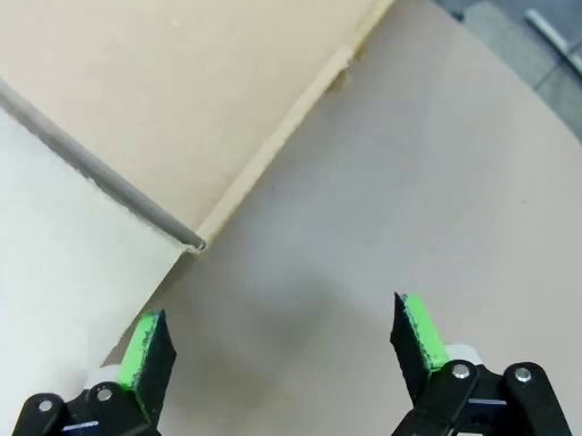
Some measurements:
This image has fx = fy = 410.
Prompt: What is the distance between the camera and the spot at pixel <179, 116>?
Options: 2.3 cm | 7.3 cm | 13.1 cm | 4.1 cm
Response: 13.1 cm

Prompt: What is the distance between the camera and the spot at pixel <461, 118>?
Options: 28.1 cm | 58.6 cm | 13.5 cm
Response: 28.1 cm

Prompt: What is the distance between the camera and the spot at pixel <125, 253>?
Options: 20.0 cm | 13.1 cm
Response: 13.1 cm

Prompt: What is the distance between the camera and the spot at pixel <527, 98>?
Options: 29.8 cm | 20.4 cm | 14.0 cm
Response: 29.8 cm

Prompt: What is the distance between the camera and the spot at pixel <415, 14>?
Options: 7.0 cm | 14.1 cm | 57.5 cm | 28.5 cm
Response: 28.5 cm

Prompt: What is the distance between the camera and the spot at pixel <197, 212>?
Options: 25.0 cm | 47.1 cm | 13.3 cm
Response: 13.3 cm

